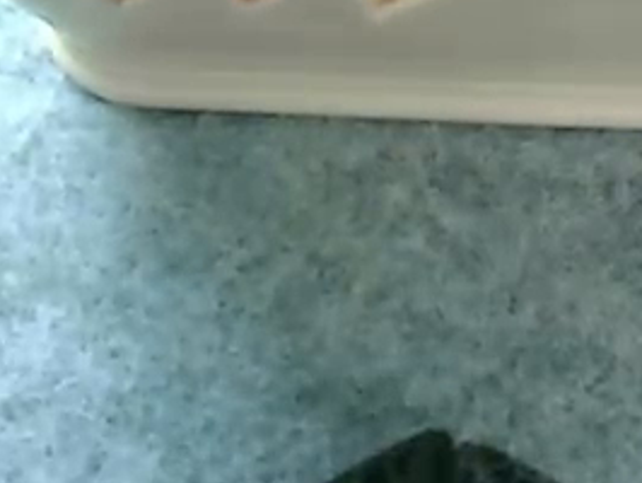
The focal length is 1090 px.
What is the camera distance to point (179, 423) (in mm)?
153

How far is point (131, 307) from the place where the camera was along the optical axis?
0.159 metres

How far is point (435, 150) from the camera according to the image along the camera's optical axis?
0.152 meters

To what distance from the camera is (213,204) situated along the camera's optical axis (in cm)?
15.9

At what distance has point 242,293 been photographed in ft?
0.507

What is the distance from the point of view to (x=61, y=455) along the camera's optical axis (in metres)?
0.156

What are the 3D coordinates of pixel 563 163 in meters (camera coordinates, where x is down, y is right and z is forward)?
(-0.011, 0.033, 0.146)

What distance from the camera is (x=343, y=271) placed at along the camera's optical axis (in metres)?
0.151

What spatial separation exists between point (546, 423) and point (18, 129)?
88 millimetres

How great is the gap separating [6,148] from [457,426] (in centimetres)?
7.7

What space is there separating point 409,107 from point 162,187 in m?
0.038

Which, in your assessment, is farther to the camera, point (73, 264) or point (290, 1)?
point (73, 264)

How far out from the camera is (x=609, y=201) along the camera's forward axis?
0.470 feet

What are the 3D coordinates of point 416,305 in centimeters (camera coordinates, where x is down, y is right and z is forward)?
(0.9, 1.3, 14.7)

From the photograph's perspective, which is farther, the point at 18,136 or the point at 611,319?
the point at 18,136

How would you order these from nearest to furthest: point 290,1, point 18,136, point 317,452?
point 290,1, point 317,452, point 18,136

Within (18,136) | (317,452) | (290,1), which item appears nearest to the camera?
(290,1)

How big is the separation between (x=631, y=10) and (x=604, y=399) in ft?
0.170

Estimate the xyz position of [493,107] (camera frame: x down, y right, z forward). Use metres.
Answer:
(-0.018, 0.023, 0.144)

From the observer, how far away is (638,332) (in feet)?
0.454
